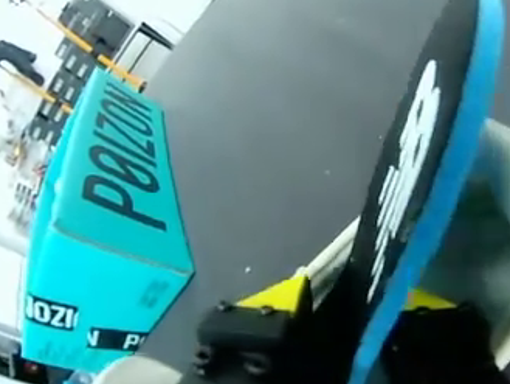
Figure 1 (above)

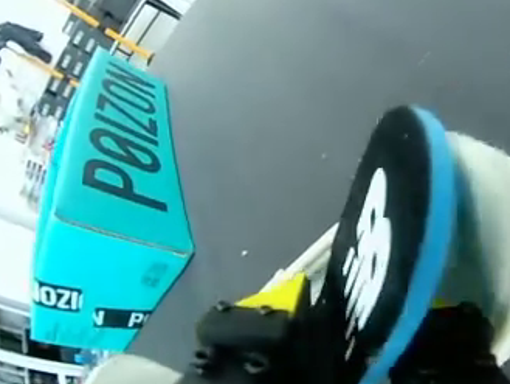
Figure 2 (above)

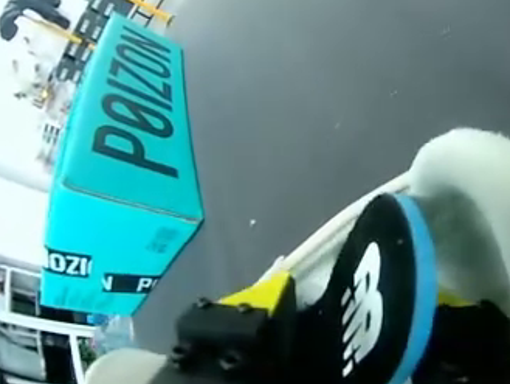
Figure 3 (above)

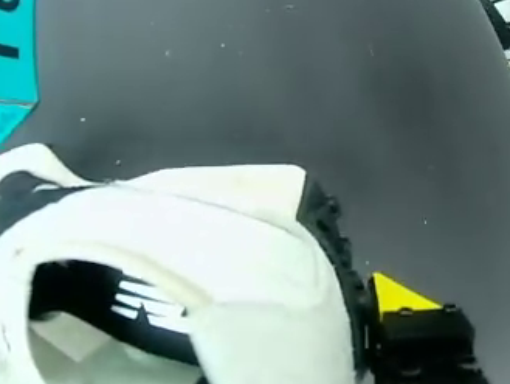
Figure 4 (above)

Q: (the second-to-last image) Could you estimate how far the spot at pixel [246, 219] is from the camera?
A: About 11.3 in
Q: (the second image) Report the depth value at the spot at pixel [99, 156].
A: About 13.6 in
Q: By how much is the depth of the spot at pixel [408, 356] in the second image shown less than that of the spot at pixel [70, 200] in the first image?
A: 8.4 in
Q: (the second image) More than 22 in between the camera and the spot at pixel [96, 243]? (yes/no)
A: No
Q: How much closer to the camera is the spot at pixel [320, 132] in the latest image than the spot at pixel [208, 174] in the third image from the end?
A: 5.6 in
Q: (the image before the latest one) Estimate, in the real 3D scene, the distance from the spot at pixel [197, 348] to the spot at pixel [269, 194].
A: About 7.8 in
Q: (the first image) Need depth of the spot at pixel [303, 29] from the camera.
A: About 14.3 in
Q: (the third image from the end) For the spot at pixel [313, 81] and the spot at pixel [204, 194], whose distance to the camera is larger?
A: The spot at pixel [204, 194]
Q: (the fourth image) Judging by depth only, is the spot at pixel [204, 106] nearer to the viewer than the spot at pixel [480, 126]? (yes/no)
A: No
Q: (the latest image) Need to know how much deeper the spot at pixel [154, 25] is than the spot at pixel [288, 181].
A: About 4.8 in
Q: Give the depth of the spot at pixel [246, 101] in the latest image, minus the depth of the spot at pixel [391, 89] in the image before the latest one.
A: 1.4 in
